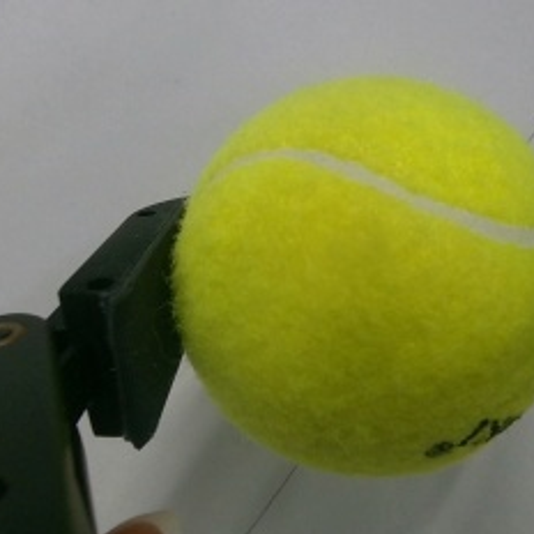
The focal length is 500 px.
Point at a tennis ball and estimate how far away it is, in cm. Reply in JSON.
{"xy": [376, 263], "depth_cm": 6.9}
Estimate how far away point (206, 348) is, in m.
0.08
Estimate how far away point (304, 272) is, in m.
0.07
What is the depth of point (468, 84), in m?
0.16
